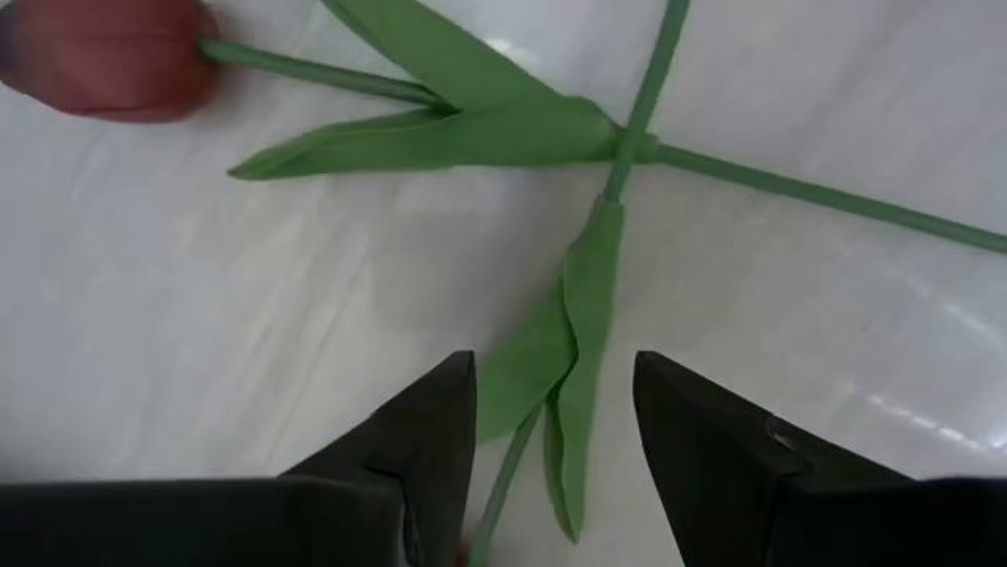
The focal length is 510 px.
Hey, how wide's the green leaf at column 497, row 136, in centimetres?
1.4 centimetres
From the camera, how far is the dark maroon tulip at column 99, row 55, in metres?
0.111 metres
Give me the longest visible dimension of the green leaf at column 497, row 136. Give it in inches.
3.6 inches
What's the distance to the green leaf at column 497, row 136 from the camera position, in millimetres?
125 millimetres
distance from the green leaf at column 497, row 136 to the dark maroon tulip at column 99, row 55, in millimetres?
90 millimetres
